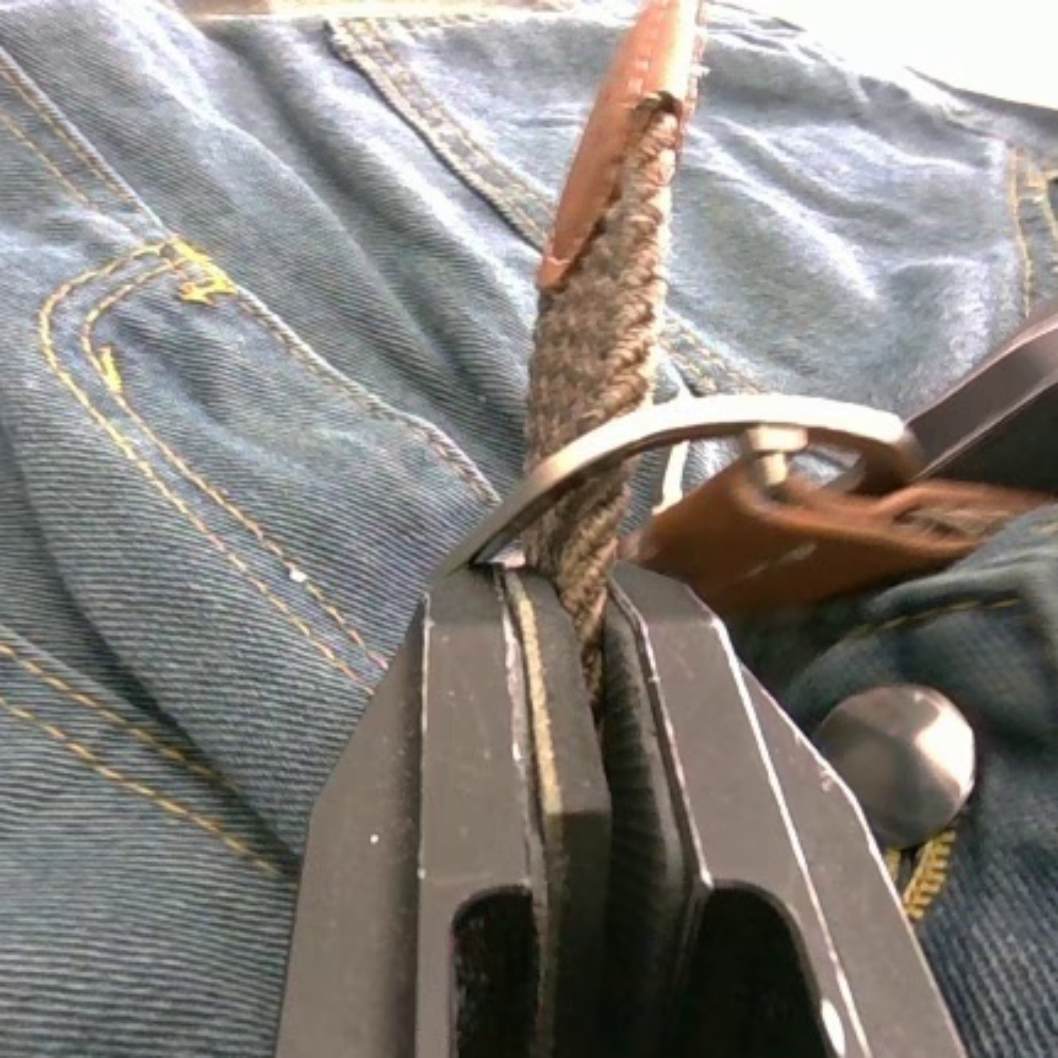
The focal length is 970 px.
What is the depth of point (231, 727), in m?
0.112
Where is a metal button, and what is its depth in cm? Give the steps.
Location: (892, 759)
Edge pixels: (862, 690), (951, 823)
Span in pixels = √((951 − 862)² + (823 − 690)²) = 160 px
True span ≈ 1.5 cm
Distance from the camera = focal length × true span / span in pixels = 970 × 1.5 / 160 = 9.1 cm
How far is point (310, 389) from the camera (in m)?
0.159
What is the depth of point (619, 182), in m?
0.082
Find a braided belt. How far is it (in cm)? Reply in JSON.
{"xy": [580, 391], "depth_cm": 8.3}
